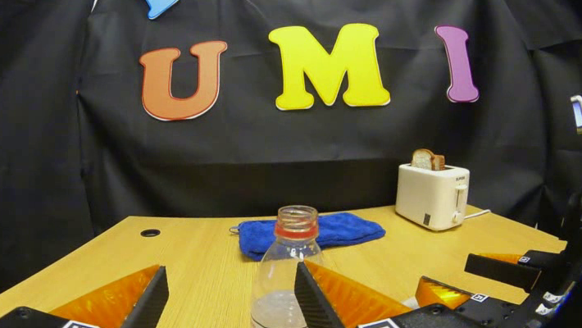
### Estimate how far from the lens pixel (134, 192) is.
About 0.721 meters

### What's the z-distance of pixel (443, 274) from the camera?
About 0.363 meters

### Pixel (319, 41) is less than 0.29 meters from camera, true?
No

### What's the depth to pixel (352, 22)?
About 0.689 meters

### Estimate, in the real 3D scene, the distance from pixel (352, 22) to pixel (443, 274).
About 0.780 meters

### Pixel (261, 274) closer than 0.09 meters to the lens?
No

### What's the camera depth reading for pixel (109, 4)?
About 0.630 meters

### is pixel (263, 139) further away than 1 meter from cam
No

